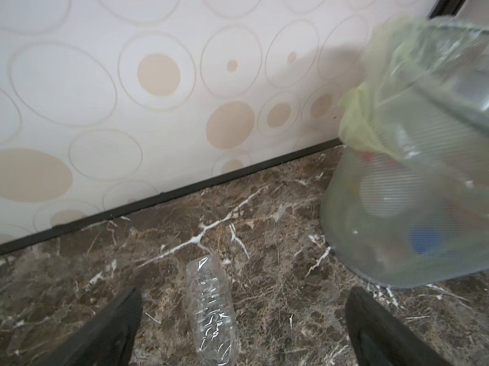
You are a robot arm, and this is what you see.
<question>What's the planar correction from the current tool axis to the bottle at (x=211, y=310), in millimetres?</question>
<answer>40 mm to the left, 175 mm down</answer>
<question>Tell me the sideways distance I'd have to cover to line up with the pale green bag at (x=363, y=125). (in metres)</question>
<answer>0.137 m to the right</answer>
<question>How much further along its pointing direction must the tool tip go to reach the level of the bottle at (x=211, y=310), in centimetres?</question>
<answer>11.1 cm</answer>
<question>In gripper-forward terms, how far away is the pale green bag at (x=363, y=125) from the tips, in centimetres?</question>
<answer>17.1 cm</answer>
